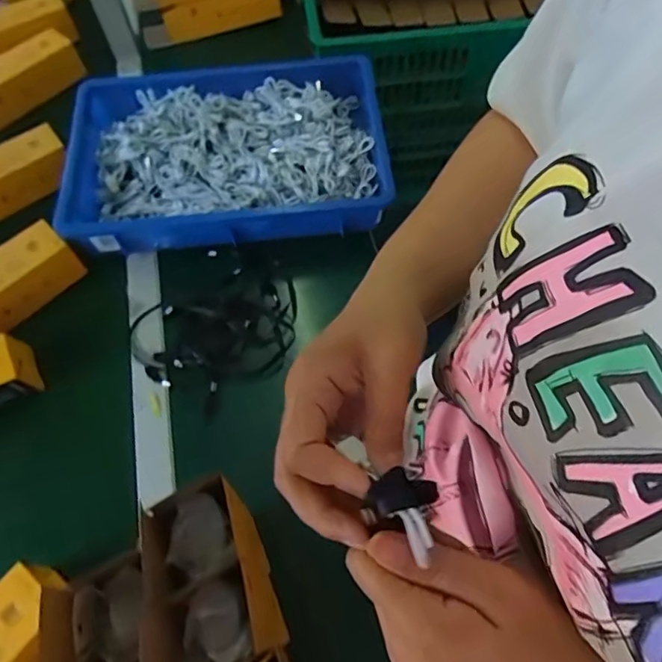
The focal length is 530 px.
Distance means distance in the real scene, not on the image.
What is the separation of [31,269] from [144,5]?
53.0 centimetres

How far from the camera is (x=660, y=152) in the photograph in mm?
172

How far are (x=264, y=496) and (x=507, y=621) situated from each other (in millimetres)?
391

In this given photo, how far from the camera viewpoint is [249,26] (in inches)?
38.75

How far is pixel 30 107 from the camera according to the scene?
863mm

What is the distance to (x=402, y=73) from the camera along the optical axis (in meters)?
0.93

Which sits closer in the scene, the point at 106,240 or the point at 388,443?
the point at 388,443

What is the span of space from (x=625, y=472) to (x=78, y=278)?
0.71 meters

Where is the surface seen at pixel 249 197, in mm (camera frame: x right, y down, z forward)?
(-113, -185, 735)

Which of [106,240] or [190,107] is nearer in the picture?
[106,240]

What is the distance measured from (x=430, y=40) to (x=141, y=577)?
0.89m

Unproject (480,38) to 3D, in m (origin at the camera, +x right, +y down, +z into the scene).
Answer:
(0.253, -0.496, 0.900)

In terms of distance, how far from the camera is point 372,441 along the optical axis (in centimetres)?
25.1

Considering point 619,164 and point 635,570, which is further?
point 619,164

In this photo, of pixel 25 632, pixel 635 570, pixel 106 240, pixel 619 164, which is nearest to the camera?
pixel 635 570

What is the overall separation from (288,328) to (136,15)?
63.9 cm

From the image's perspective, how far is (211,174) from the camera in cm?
75.4

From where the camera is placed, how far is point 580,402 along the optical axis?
182mm

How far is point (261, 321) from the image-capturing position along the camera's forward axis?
2.282ft

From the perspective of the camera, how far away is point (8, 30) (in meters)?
0.91

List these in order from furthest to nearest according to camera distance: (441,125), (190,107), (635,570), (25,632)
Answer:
(441,125), (190,107), (25,632), (635,570)

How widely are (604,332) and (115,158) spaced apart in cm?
73.9

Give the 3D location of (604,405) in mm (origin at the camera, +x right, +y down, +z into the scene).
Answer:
(90, 25, 175)
